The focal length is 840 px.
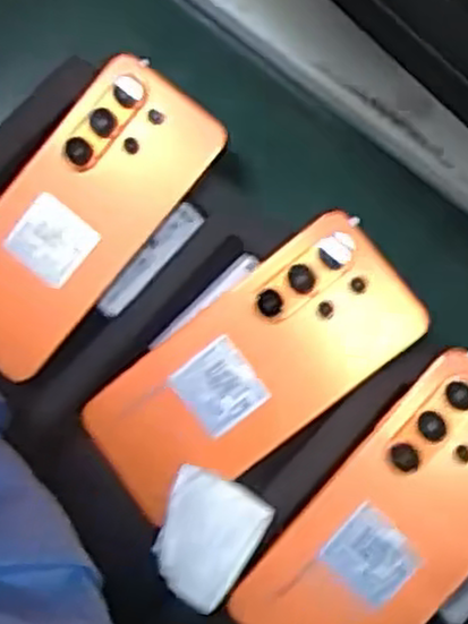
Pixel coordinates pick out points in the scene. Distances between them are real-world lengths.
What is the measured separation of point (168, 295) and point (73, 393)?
0.071m

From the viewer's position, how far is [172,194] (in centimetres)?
44.0

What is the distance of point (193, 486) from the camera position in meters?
0.408

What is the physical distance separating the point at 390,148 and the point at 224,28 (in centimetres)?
12.1

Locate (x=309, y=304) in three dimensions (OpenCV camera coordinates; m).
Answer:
(0.038, -0.004, 0.415)

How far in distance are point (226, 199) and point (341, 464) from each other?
0.502 ft

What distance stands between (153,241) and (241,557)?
172 mm

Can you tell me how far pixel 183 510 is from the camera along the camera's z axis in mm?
405

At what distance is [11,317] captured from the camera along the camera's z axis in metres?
0.439

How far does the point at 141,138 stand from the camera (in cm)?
43.8

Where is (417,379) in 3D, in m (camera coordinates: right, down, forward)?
(0.089, 0.033, 0.406)

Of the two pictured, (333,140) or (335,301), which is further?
(333,140)

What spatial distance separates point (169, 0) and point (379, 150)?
15.8cm

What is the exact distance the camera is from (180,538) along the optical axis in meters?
0.399

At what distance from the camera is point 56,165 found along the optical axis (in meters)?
0.442

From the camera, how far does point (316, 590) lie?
40.7 centimetres

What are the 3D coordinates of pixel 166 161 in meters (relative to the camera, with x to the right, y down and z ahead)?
(-0.035, -0.079, 0.438)

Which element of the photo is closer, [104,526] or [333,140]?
[104,526]

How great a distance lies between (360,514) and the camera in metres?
0.405

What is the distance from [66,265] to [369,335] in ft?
0.531
